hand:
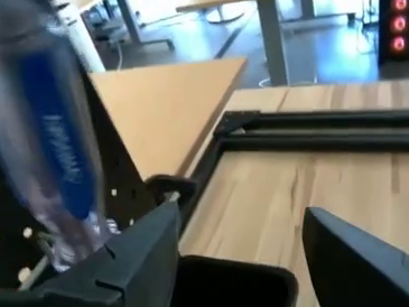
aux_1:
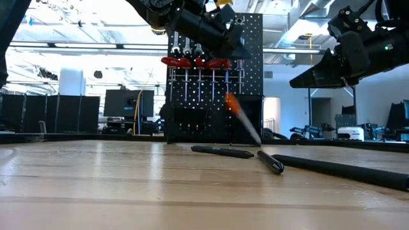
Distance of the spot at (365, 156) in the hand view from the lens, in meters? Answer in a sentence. The distance between the lens and the spot at (365, 156) in the hand view is 0.466m.
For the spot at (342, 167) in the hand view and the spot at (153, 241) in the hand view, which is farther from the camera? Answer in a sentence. Between the spot at (342, 167) in the hand view and the spot at (153, 241) in the hand view, the more distant from the lens is the spot at (342, 167) in the hand view.
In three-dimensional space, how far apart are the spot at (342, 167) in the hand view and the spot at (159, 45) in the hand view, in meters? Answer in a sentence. The spot at (342, 167) in the hand view and the spot at (159, 45) in the hand view sit about 3.136m from each other.
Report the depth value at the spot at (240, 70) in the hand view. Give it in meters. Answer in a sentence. The spot at (240, 70) in the hand view appears at a camera distance of 0.822m.
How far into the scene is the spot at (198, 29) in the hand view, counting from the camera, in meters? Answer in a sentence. The scene depth at the spot at (198, 29) in the hand view is 3.455m.
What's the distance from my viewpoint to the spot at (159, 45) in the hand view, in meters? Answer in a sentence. Measured from the camera, the spot at (159, 45) in the hand view is 3.371m away.
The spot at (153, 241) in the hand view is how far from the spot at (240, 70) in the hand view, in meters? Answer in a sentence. The spot at (153, 241) in the hand view lies at a distance from the spot at (240, 70) in the hand view of about 0.777m.
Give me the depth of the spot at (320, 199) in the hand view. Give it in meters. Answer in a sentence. The spot at (320, 199) in the hand view lies at roughly 0.429m from the camera.
